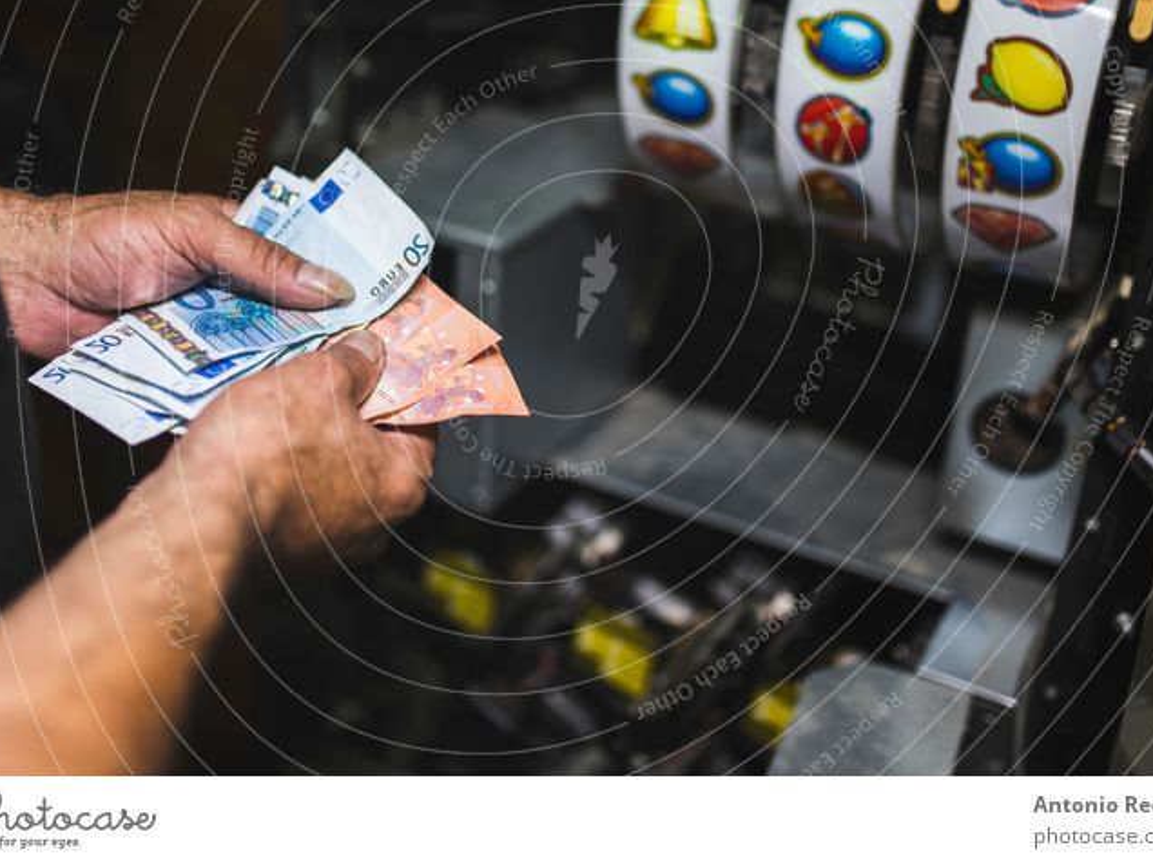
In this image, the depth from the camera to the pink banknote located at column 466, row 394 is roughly 0.831 m.
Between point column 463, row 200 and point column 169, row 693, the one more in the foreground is point column 169, row 693.
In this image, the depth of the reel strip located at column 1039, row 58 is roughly 0.841 m.
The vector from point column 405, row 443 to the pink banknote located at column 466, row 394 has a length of 0.039 m.
